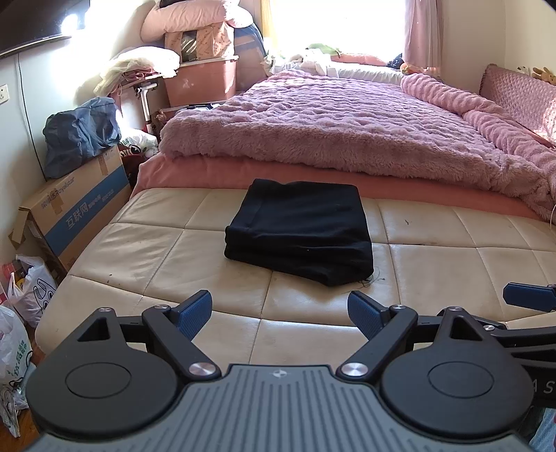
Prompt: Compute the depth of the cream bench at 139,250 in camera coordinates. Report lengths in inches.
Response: roughly 17.5 inches

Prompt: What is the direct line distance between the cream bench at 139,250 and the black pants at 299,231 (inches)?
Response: roughly 11.9 inches

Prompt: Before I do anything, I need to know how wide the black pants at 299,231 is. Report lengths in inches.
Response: roughly 9.6 inches

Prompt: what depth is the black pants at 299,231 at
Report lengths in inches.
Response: roughly 16.7 inches

